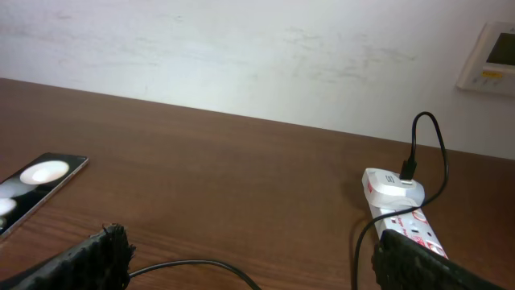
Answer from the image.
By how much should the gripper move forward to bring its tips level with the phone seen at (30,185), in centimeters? 21.6
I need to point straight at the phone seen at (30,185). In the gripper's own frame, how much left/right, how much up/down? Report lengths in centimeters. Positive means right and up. [-29.9, -12.2]
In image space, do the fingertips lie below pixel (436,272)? no
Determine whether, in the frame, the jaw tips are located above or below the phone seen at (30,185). below
